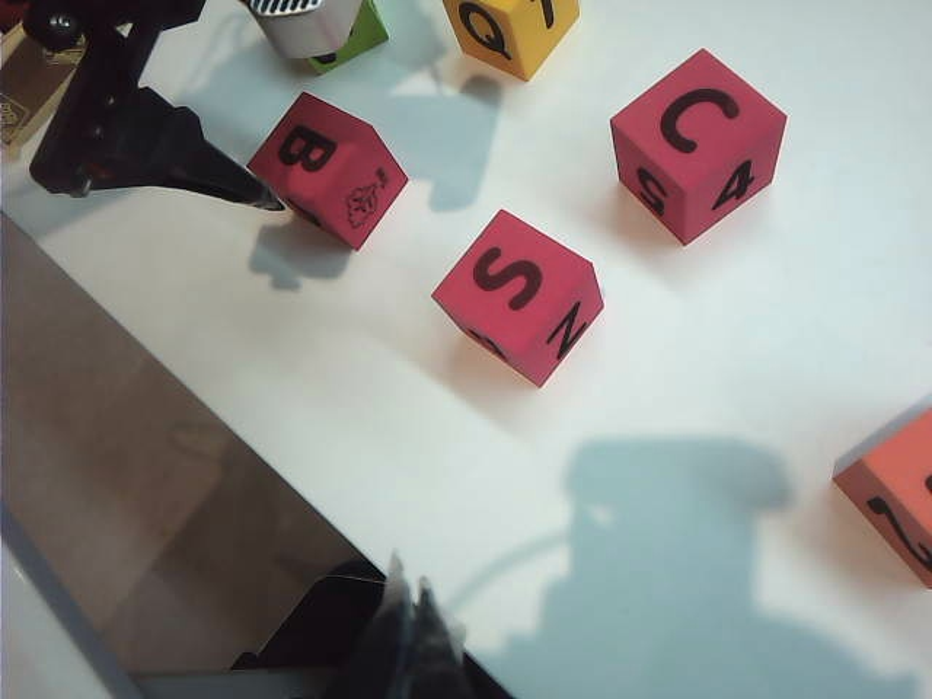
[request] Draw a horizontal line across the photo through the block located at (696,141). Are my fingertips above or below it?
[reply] below
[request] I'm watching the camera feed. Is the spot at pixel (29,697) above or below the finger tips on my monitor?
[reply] below
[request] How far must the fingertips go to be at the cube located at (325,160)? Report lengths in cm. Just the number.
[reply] 27.6
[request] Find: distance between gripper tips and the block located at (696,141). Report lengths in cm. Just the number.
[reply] 24.0
